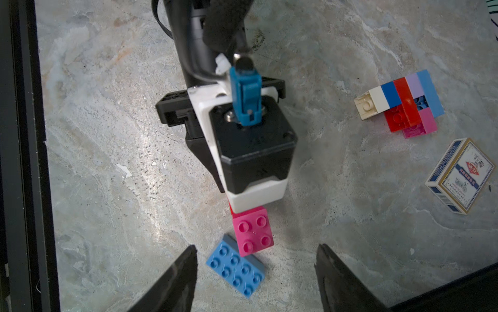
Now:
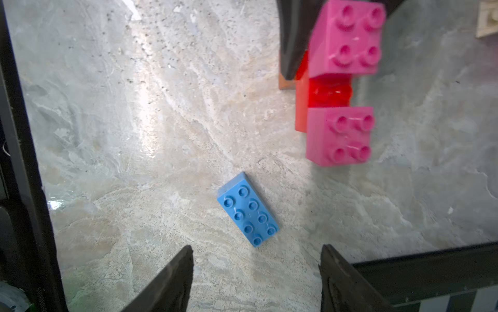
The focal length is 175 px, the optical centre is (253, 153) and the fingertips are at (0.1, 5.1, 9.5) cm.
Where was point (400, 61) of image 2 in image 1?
[312, 149]
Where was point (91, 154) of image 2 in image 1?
[98, 276]
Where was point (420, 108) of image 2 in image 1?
[342, 175]
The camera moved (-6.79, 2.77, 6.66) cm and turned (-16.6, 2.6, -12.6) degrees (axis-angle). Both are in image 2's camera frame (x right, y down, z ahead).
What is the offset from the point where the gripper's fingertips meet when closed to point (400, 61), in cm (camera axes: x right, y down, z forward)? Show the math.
Same point in image 1: (312, 149)
Lens distortion: small
Corrected for the turn = (312, 149) rotated by (16.6, -2.6, 12.6) degrees = (311, 110)
Parallax in x = 311 - 400 = -89 px
Pixels from centre = 311 - 253 = 58 px
Depth = (focal length * move right - pixels from centre * move ahead) / parallax = (175 * (-6.79) - 58 * 6.66) / (-89) = (-1188.25 - 386.28) / (-89) = -1574.53 / (-89) = 17.7 cm
Right of the camera: about 14.8 cm
Down from the camera: about -8.8 cm
From the fingertips = (right, down, depth) - fingertips = (14.8, -8.8, 17.7) - (0.1, 5.1, 9.5) = (14.7, -13.9, 8.2) cm
Between the fingers? no
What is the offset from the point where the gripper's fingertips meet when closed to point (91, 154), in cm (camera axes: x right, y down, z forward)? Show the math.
Same point in image 1: (98, 276)
Lens distortion: small, but non-square pixels can throw off triangulation
Depth by eye: about 15.4 cm
Right of the camera = (x - centre x) * depth / focal length = (91 - 253) * 15.4 / 175 = -14.3 cm
Down from the camera = (y - centre y) * depth / focal length = (154 - 153) * 15.4 / 175 = 0.1 cm
From the fingertips = (right, down, depth) - fingertips = (-14.3, 0.1, 15.4) - (0.1, 5.1, 9.5) = (-14.4, -5.0, 5.9) cm
Between the fingers? no
